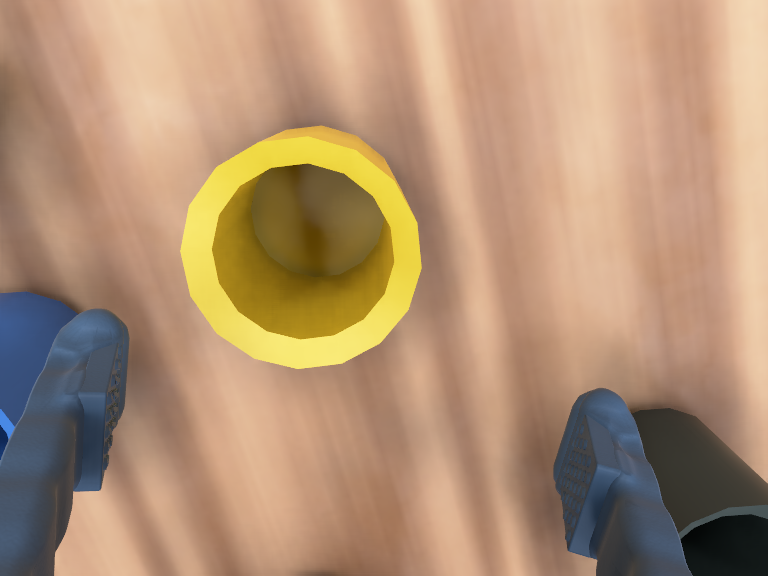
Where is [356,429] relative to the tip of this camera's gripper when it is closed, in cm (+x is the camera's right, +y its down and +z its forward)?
(-0.4, 3.5, 10.9)

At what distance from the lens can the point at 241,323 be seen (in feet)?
0.617

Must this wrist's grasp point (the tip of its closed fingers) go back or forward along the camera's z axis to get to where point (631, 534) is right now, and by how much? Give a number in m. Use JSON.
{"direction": "back", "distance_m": 0.053}

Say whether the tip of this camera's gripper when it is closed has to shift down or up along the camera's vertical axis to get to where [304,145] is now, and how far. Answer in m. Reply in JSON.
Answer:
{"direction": "up", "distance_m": 0.073}

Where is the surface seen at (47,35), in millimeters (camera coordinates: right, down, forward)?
(-127, -95, 225)

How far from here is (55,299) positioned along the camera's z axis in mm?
257

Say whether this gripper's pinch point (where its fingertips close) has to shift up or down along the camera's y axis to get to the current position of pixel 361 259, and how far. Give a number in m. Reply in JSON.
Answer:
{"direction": "up", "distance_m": 0.044}

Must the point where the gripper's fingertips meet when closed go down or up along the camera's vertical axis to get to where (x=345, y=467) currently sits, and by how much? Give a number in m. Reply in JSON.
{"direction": "down", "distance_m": 0.055}

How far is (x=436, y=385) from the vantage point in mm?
277

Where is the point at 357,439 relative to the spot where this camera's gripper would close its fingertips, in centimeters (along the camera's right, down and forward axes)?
(-0.4, 4.0, 11.0)

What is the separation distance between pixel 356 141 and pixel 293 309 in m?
0.063

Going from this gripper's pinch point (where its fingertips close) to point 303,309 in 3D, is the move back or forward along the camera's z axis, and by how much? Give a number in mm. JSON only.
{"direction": "forward", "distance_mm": 45}

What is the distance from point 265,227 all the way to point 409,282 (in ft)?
0.301

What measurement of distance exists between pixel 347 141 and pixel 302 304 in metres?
0.064

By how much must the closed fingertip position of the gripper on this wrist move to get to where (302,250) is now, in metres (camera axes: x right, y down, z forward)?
(-0.026, -0.048, 0.081)

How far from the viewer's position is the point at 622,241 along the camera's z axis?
260 millimetres

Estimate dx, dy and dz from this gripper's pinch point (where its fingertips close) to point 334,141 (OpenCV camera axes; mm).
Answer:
(-6, -76, 4)

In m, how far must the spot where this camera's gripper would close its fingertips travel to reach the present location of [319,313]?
0.048

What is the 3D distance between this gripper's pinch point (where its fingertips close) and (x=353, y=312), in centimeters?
3.7

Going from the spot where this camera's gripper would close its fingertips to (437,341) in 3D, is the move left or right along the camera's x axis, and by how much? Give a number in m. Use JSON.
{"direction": "right", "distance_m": 0.033}
